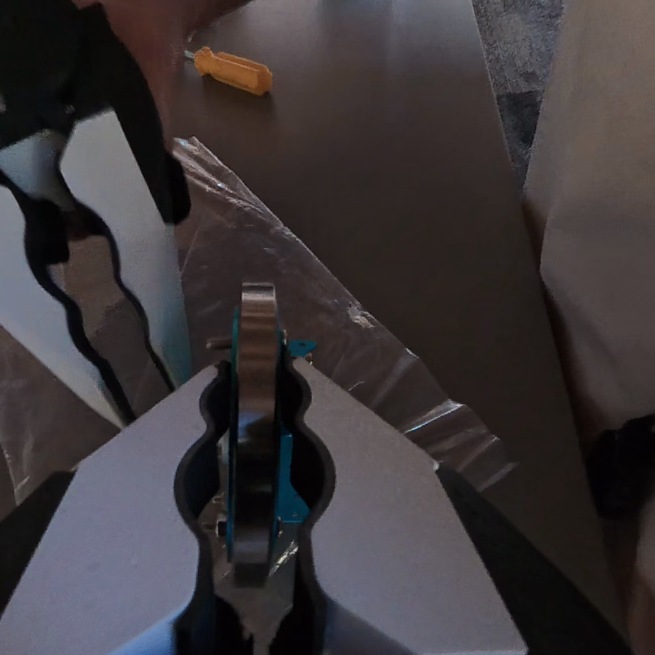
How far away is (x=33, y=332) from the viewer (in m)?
0.18

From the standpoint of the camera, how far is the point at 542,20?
2102 millimetres

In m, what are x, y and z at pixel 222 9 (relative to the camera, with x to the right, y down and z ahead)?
(-0.057, -0.153, 0.300)

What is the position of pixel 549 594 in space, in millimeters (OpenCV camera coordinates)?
(29, 37, 72)

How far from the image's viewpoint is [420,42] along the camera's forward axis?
16.83 inches

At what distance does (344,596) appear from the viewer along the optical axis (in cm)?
6.8

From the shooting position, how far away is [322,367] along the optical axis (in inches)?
9.62

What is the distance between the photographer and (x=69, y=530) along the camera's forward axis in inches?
2.93

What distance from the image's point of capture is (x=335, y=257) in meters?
0.29

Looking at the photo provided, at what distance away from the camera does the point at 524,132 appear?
170.6 cm

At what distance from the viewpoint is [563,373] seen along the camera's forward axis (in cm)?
24.4
